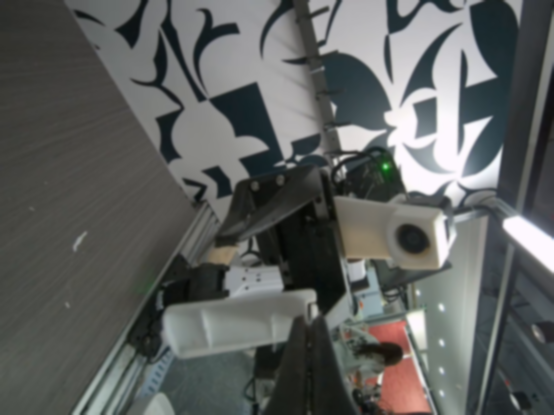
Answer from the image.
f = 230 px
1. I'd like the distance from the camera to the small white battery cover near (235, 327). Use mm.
97 millimeters.
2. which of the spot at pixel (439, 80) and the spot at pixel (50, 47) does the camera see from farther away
The spot at pixel (439, 80).
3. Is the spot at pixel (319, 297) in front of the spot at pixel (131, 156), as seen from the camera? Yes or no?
Yes.
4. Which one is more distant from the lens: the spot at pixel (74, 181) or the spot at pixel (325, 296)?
The spot at pixel (74, 181).
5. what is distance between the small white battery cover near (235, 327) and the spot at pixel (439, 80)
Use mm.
705 millimeters.
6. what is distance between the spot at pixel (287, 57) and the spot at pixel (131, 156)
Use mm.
414 millimeters.
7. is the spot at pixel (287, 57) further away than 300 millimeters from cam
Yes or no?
Yes.
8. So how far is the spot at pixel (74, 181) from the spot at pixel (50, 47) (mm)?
224 millimeters.
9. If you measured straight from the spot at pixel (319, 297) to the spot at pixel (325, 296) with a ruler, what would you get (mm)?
5 millimeters.
